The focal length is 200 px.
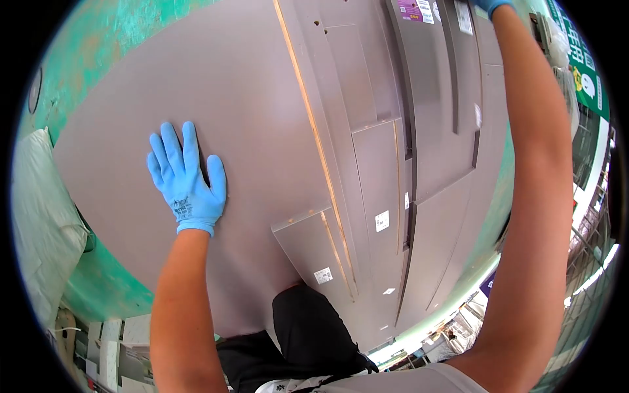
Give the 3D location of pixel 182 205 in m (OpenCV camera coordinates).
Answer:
(-0.207, 0.018, 0.256)

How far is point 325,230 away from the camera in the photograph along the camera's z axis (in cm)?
40.6

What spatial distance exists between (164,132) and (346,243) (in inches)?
17.40

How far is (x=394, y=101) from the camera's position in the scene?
1.267ft

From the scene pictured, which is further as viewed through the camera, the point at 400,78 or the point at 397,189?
the point at 397,189

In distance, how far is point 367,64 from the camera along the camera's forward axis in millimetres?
315

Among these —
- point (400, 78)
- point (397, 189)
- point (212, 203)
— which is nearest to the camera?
point (212, 203)

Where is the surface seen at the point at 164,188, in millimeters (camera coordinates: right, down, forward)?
(-242, -7, 248)

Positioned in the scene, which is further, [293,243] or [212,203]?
[293,243]

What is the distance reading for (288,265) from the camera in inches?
16.88

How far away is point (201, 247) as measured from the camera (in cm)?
24.0

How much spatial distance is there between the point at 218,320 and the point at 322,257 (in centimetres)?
43.4

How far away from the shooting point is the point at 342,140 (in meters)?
0.35

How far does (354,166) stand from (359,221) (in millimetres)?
146

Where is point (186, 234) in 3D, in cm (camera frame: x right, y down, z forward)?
(-19.3, 6.0, 24.4)

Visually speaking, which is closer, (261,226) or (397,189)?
(261,226)

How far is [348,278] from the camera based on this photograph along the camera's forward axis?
0.54 metres

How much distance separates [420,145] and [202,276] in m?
0.49

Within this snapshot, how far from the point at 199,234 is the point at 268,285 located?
0.29 m

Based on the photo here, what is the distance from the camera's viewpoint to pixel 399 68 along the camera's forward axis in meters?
0.35

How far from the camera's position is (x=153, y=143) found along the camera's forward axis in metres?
0.22

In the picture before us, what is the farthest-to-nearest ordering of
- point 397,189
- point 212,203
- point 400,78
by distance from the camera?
point 397,189 → point 400,78 → point 212,203

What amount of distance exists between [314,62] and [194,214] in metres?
0.30
